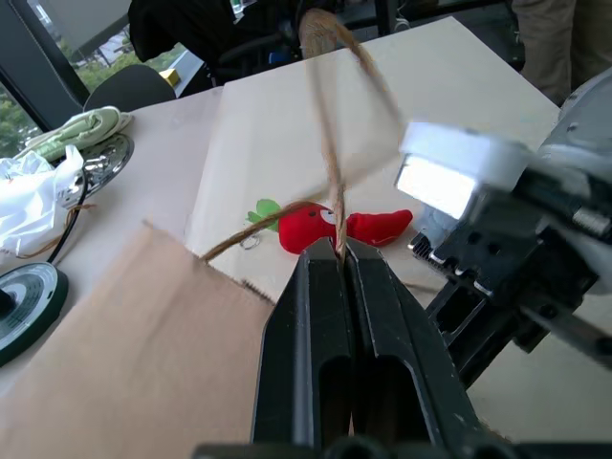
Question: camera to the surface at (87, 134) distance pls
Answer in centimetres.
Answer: About 59.0 cm.

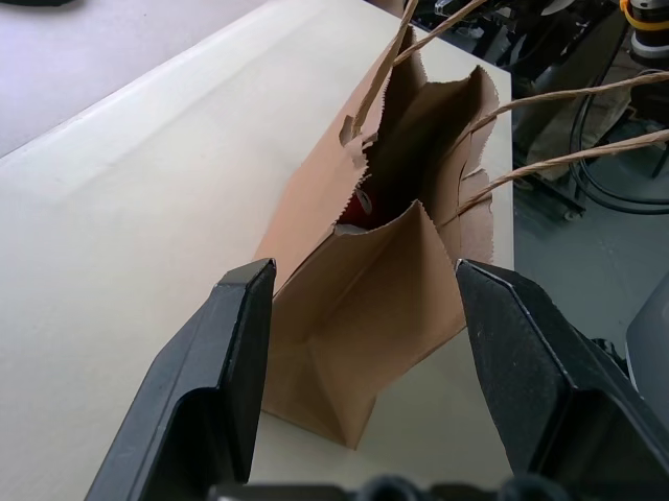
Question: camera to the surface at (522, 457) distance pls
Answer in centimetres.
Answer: About 7.0 cm.

